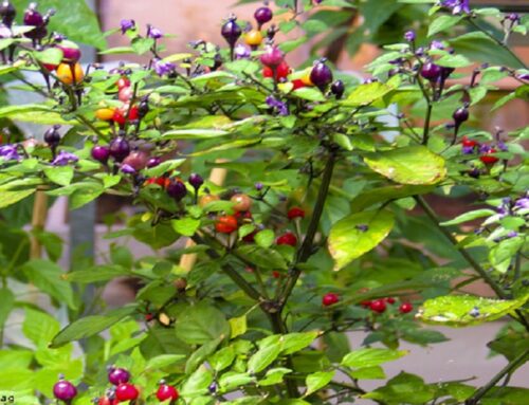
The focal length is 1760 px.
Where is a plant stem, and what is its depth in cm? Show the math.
Location: (311, 228)
Edge pixels: (281, 307), (334, 152)
Apparent span = sqrt((334 - 281)**2 + (307 - 152)**2) = 164 px
Actual span ~ 11.7 cm
Distance from the camera = focal length * actual span / apparent span = 1760 * 11.7 / 164 = 125.6 cm
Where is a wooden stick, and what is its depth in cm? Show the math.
Location: (218, 181)
Edge pixels: (184, 270), (223, 160)
Apparent span = sqrt((223 - 184)**2 + (270 - 160)**2) = 117 px
Actual span ~ 11.0 cm
Distance from the camera = focal length * actual span / apparent span = 1760 * 11.0 / 117 = 165.5 cm
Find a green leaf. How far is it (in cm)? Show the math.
Location: (91, 326)
Edge pixels: (50, 345), (135, 307)
Apparent span = sqrt((135 - 50)**2 + (345 - 307)**2) = 93 px
Actual span ~ 6.8 cm
Distance from the camera = focal length * actual span / apparent span = 1760 * 6.8 / 93 = 128.7 cm
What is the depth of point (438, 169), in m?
1.151
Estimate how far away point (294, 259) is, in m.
1.276
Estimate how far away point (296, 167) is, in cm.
131.6
